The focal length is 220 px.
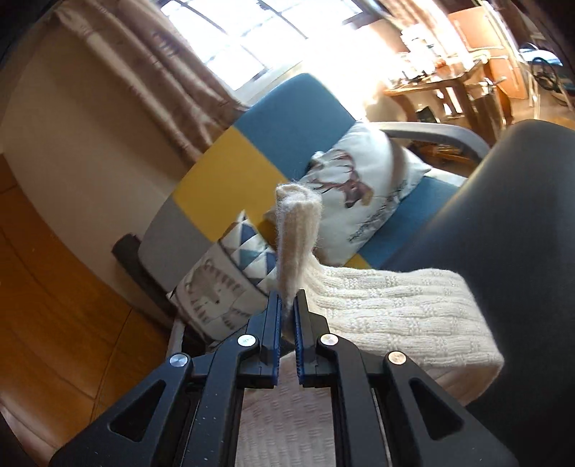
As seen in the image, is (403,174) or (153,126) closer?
(403,174)

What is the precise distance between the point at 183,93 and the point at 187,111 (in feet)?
0.28

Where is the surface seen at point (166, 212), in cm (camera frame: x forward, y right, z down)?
(83.4, -49.1, -11.2)

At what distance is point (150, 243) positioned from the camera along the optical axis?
87.8 centimetres

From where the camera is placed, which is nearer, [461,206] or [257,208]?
[461,206]

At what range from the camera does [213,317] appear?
2.580ft

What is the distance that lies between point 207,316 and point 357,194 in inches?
27.52

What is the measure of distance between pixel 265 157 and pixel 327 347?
2.532ft

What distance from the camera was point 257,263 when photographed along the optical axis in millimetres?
744

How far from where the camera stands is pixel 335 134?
0.75 m

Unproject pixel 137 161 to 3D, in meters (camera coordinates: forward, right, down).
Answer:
(0.891, -0.741, -0.396)

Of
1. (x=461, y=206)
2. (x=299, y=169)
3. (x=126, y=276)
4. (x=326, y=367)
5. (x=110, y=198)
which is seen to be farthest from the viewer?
(x=126, y=276)

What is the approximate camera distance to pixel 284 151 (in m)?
0.76

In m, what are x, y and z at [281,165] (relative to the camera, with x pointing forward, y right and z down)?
(0.768, -0.007, -0.268)

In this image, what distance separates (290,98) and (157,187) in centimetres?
76.4

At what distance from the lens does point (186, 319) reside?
824 mm

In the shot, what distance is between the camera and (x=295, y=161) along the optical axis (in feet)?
2.51

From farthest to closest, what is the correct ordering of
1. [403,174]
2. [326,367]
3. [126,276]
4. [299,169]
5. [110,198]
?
[126,276]
[110,198]
[299,169]
[403,174]
[326,367]

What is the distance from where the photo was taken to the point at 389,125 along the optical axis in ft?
2.11

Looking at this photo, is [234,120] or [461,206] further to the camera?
[234,120]

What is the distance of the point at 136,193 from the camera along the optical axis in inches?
37.60

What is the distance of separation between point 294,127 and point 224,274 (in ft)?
1.94

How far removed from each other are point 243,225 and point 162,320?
1.09m
